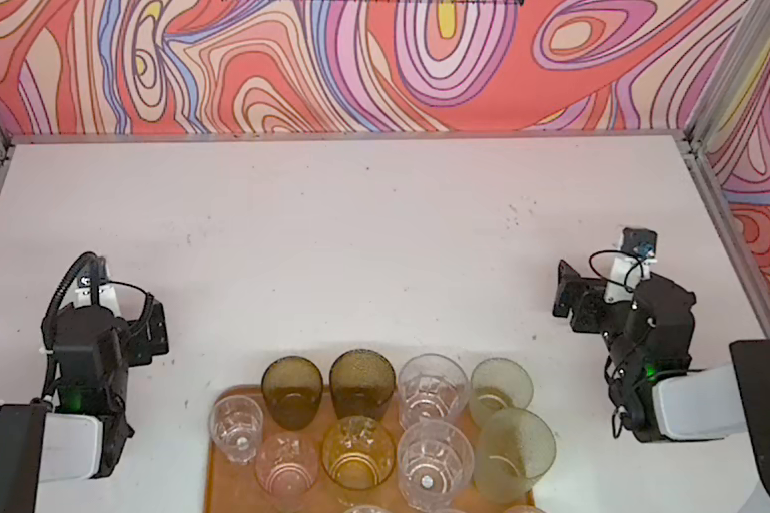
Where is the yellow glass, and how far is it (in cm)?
(358, 454), 87.9 cm
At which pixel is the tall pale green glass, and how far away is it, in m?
(514, 450), 0.876 m
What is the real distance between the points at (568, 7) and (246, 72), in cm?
49.9
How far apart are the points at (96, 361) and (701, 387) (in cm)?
56.7
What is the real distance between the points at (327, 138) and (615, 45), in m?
0.480
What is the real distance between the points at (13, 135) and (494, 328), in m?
0.859
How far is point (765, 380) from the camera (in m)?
0.528
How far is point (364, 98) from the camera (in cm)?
122.3
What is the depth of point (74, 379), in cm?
72.7
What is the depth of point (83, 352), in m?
0.711
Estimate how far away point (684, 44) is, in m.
1.138
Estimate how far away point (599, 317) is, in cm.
88.1
